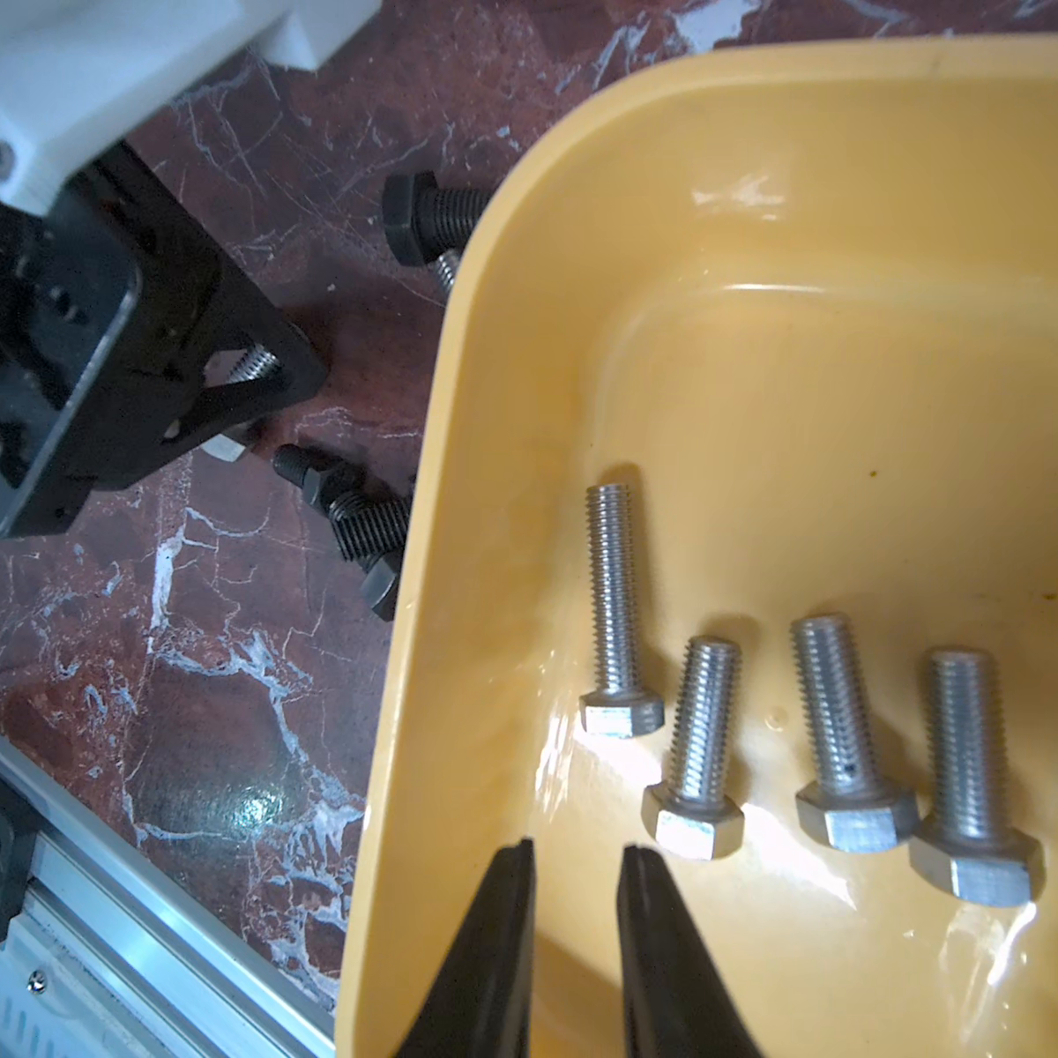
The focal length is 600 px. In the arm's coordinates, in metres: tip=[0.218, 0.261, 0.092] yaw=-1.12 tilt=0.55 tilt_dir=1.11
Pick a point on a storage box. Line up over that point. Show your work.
Storage box: pixel (456, 458)
Going straight down, the gripper lands at: (666, 726)
Gap right in the image ≈ -0.036 m
Gap up in the image ≈ 0.064 m
Image right, in the arm's axes = (cos(yaw), sin(yaw)) = (cos(-1.12), sin(-1.12)) = (0.436, -0.900)
Image up, in the arm's axes = (-sin(yaw), cos(yaw)) = (0.900, 0.436)
Move = gap right · image right + gap up · image up = -0.036 · (0.436, -0.900) + 0.064 · (0.900, 0.436) = (0.042, 0.060) m
New position = tip + move = (0.218, 0.261) + (0.042, 0.060) = (0.260, 0.321) m
Distance to move = √(0.042² + 0.060²) = 0.073 m
Already lined up (within 0.02 m)? 0.073 ≥ 0.02, so no
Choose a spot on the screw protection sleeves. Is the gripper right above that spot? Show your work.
Screw protection sleeves: pixel (368, 527)
Going straight down, the gripper lands at: (666, 726)
Gap right in the image ≈ -0.088 m
Gap up in the image ≈ 0.048 m
Image right, in the arm's axes = (cos(yaw), sin(yaw)) = (cos(-1.12), sin(-1.12)) = (0.436, -0.900)
Image up, in the arm's axes = (-sin(yaw), cos(yaw)) = (0.900, 0.436)
Move = gap right · image right + gap up · image up = -0.088 · (0.436, -0.900) + 0.048 · (0.900, 0.436) = (0.005, 0.100) m
New position = tip + move = (0.218, 0.261) + (0.005, 0.100) = (0.223, 0.361) m
Distance to move = √(0.005² + 0.100²) = 0.100 m
Lined up (within 0.02 m)? 0.100 ≥ 0.02, so no
